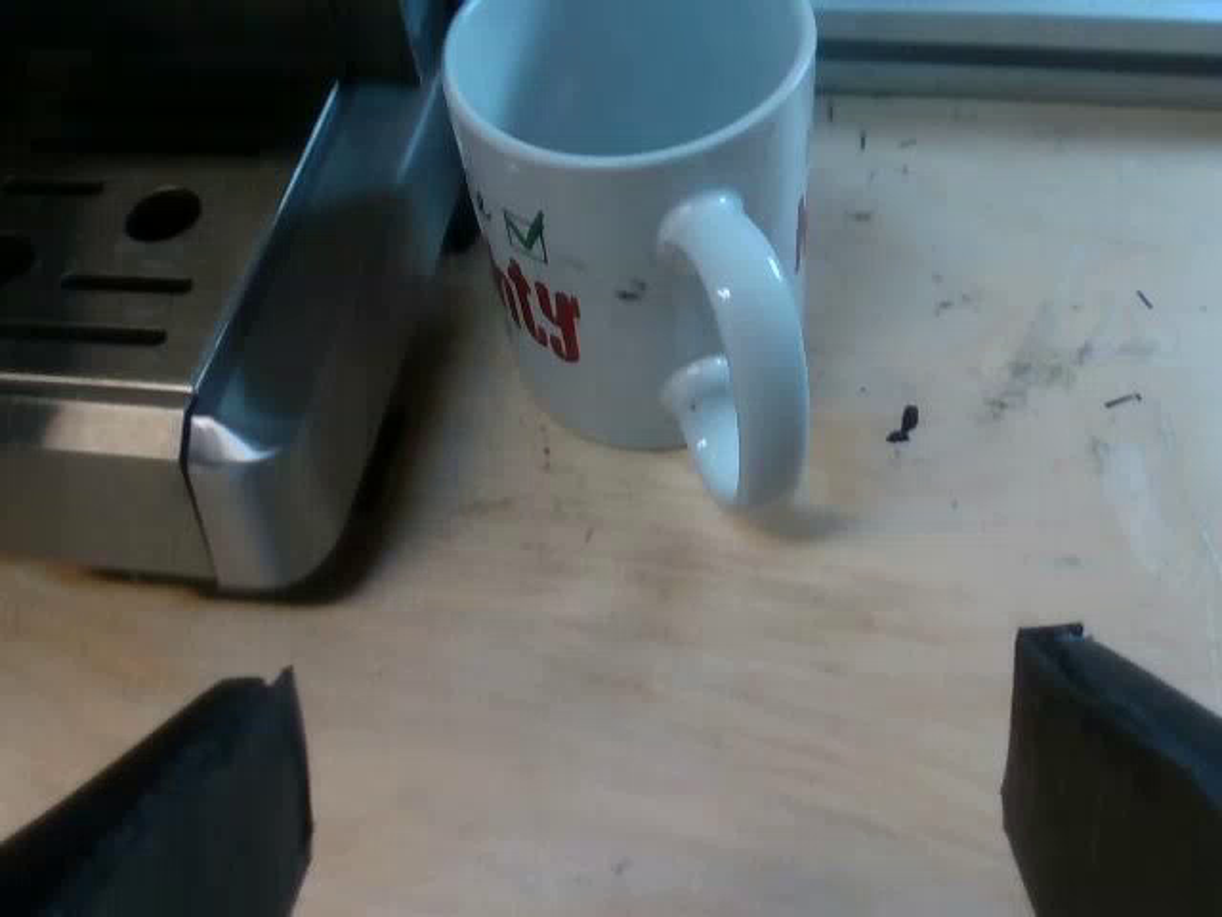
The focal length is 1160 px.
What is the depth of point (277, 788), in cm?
9.9
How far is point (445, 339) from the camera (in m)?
0.335
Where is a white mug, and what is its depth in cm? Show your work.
Location: (634, 132)
Opposite edges: (491, 254), (802, 254)
Size in the image = 802 - 491 = 311 px
Actual size: about 7.4 cm
Distance = focal length * actual size / size in the image = 1160 * 7.4 / 311 = 27.6 cm
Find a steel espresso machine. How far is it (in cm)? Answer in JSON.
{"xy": [231, 172], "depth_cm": 29.6}
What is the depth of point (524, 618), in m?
0.281
